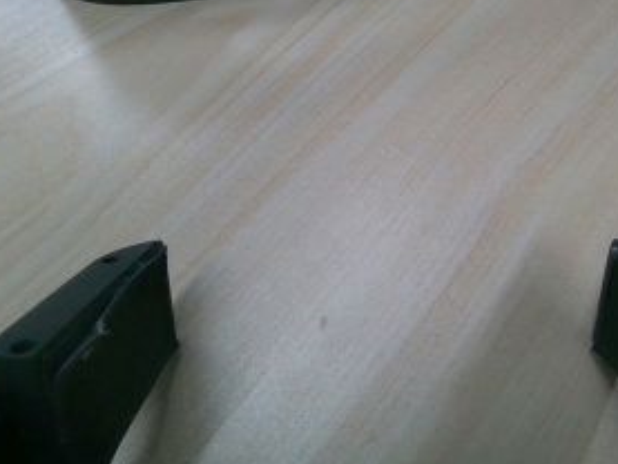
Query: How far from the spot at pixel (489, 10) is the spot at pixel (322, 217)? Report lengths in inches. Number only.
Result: 3.6
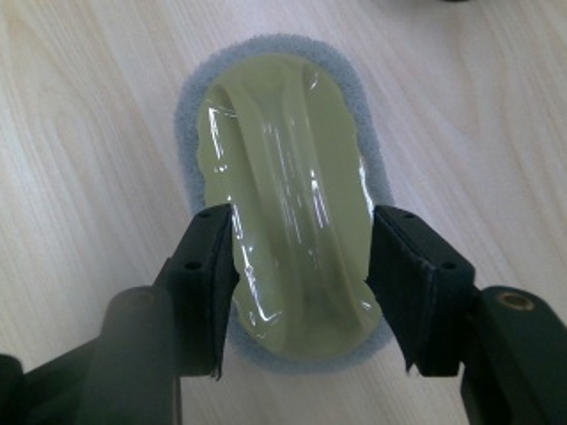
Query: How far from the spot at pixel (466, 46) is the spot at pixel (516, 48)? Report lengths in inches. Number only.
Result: 0.9
